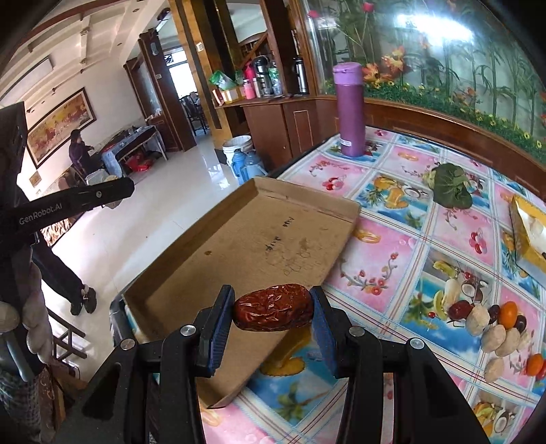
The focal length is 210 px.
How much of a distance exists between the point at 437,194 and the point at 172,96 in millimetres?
3839

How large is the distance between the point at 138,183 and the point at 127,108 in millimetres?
2279

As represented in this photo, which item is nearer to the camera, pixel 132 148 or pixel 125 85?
pixel 132 148

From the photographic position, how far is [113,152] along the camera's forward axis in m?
2.444

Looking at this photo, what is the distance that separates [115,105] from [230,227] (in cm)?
514.6

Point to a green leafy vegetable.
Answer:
[450, 186]

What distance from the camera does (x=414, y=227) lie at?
0.856 ft

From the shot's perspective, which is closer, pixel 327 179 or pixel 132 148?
pixel 327 179

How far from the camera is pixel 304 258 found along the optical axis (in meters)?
0.267

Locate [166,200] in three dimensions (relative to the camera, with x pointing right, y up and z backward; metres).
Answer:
(-1.158, 0.396, -2.119)

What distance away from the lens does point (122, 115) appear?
3241mm

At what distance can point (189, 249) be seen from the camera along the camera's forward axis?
308 mm

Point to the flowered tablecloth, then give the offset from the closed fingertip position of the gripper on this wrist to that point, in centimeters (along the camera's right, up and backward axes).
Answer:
(392, 246), offset (16.6, 2.3, -12.1)

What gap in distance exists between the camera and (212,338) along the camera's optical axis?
0.072 m

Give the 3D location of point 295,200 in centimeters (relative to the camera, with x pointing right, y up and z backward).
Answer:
(4.1, 5.8, -33.7)

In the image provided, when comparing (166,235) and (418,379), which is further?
(166,235)

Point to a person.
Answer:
[77, 147]

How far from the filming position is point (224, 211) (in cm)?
34.7

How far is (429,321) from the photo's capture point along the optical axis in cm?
16.9

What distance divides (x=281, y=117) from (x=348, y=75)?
1149 millimetres

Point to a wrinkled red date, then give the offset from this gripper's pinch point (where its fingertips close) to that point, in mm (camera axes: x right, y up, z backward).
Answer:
[273,312], offset (0, -2, 30)
